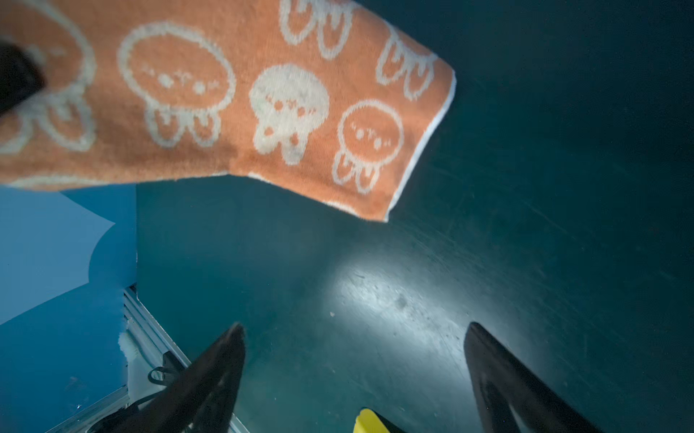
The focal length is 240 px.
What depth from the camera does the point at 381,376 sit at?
0.238m

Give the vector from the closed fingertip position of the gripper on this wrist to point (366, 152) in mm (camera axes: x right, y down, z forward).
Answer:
(15, -85, 91)

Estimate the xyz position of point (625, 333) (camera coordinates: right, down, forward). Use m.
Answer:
(0.167, 0.076, 0.146)

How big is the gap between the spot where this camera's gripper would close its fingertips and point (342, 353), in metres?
0.196

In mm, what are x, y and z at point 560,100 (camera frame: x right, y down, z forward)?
(131, -58, 151)

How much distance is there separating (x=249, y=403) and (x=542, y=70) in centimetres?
49.9

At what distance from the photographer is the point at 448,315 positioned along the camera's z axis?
7.85 inches

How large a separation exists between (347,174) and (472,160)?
0.306 ft

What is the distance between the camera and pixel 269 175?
177mm

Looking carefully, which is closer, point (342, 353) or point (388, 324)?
point (388, 324)

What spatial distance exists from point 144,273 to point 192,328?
0.191m

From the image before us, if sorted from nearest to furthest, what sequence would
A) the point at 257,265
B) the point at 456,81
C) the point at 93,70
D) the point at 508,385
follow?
the point at 508,385, the point at 93,70, the point at 456,81, the point at 257,265

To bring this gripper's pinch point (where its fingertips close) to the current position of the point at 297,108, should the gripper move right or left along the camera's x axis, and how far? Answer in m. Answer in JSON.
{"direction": "left", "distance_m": 0.032}

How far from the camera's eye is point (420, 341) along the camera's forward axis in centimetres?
21.4

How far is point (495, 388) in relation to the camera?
78mm

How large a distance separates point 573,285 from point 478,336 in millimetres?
122

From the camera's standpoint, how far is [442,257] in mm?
196

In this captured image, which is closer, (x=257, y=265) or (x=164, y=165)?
(x=164, y=165)

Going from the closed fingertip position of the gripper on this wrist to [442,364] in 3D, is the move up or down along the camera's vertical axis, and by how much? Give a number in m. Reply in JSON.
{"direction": "down", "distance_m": 0.080}

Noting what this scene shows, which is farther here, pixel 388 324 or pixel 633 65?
pixel 388 324

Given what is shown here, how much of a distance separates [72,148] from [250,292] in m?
0.255

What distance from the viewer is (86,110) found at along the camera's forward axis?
0.119 m

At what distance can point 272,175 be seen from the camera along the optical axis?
0.585 ft

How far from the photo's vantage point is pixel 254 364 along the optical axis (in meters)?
0.346

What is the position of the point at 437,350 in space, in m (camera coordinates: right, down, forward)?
(0.075, 0.120, 0.207)

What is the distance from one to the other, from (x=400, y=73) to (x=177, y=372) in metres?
0.602

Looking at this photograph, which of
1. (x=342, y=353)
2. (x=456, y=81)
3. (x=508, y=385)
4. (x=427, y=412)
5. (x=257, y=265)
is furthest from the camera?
(x=257, y=265)
